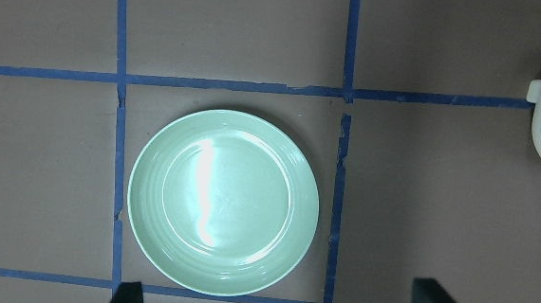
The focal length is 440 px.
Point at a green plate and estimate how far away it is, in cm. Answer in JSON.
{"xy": [223, 203], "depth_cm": 48.4}
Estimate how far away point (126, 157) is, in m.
0.491
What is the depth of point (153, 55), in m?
0.471
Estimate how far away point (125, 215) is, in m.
0.501
